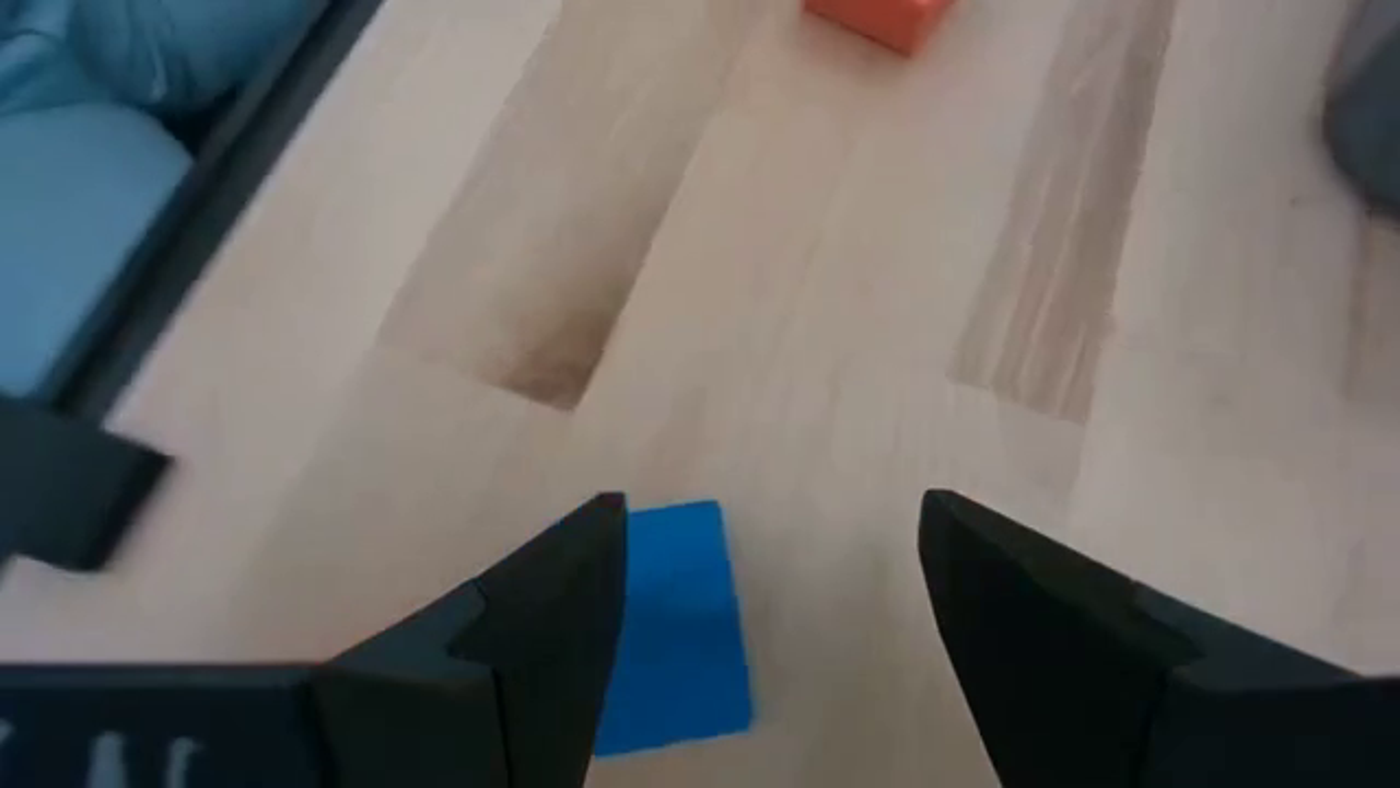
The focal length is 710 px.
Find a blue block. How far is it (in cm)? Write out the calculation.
Location: (679, 690)
Opposite edges: (643, 512), (675, 740)
Span in the image = √((675 − 643)² + (740 − 512)²) = 230 px
Actual span ≈ 3.9 cm
Distance from the camera = focal length × actual span ÷ span in the image = 710 × 3.9 ÷ 230 = 12.0 cm
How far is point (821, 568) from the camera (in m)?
0.131
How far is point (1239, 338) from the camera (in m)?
0.142
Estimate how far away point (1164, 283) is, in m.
0.147
